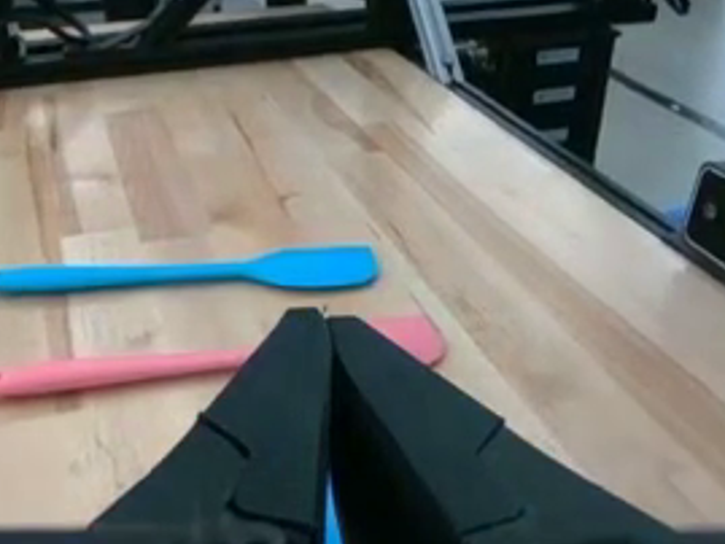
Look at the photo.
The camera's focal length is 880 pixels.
<question>I'm checking: the spot at pixel (60, 491) further than 0.2 m from the camera?
(A) Yes (B) No</question>
<answer>(A) Yes</answer>
<question>I need to know which of the spot at pixel (130, 189) and the spot at pixel (599, 456) is farther from the camera.
(A) the spot at pixel (130, 189) (B) the spot at pixel (599, 456)</question>
<answer>(A) the spot at pixel (130, 189)</answer>
<question>What's the extra depth of the spot at pixel (41, 122) beyond the spot at pixel (373, 521)?
(A) 0.263 m (B) 0.400 m (C) 0.611 m</question>
<answer>(B) 0.400 m</answer>
<question>Estimate how far the spot at pixel (599, 456) lies from the spot at pixel (41, 122) in the physical scene.
(A) 0.713 m (B) 0.350 m</question>
<answer>(B) 0.350 m</answer>
